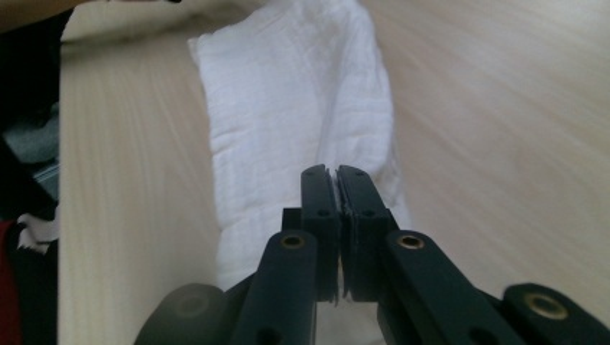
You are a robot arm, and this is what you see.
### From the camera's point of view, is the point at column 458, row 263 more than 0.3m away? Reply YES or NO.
NO

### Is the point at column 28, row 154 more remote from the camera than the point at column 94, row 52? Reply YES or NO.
YES

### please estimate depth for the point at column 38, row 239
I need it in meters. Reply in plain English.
The camera is 0.277m from the point at column 38, row 239.

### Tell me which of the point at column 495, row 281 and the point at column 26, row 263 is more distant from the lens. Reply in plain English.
Probably the point at column 26, row 263.

